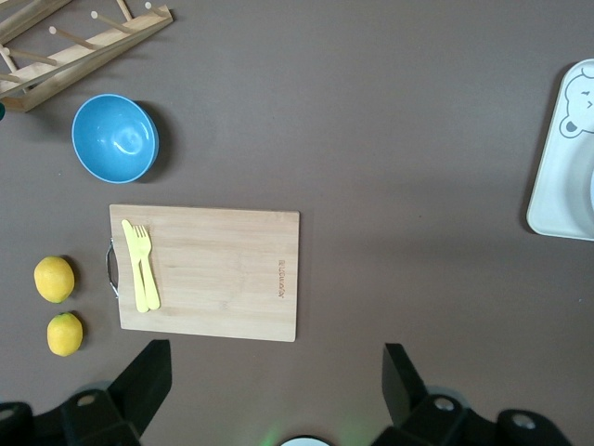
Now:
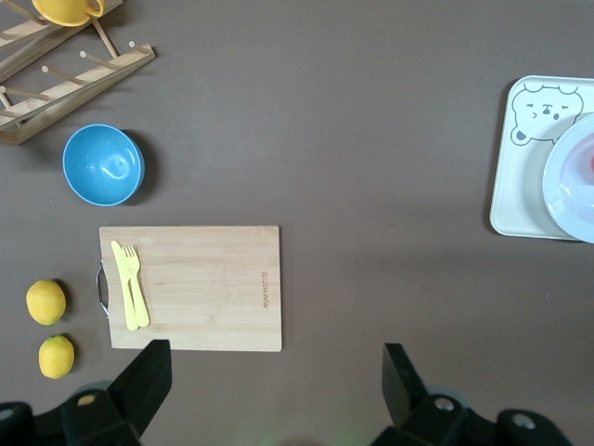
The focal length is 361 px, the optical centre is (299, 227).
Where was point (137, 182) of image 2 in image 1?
[151, 159]
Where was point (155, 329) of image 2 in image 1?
[165, 312]
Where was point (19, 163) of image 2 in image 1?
[26, 133]
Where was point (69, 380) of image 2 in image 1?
[77, 358]
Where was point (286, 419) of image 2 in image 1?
[296, 408]
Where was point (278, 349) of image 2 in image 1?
[292, 339]
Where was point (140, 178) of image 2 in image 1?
[154, 155]
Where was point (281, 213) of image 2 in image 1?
[302, 198]
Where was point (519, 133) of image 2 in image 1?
[569, 124]
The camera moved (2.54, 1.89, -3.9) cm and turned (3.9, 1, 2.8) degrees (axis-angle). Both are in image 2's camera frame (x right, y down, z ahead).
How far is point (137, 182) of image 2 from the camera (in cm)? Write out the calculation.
In image 1: (151, 159)
Lens distortion: small
Without the rotation = (151, 159) rotated by (-3.9, -1, -2.8) degrees = (143, 191)
Disparity in y = 191 − 182 = 9 px, too small to triangulate
Estimated depth ≈ 59.6 cm
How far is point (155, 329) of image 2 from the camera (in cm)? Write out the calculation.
In image 1: (165, 312)
Lens distortion: small
Without the rotation = (165, 312) rotated by (-3.9, -1, -2.8) degrees = (160, 346)
Disparity in y = 346 − 329 = 17 px
Pixels from centre = 346 − 227 = 119 px
Depth = (focal length × move down − pixels from centre × move ahead) / disparity = (361 × 1.89 − 119 × (-3.9)) / 17 = (682.29 − (-464.1)) / 17 = 1146.39 / 17 = 67.4 cm
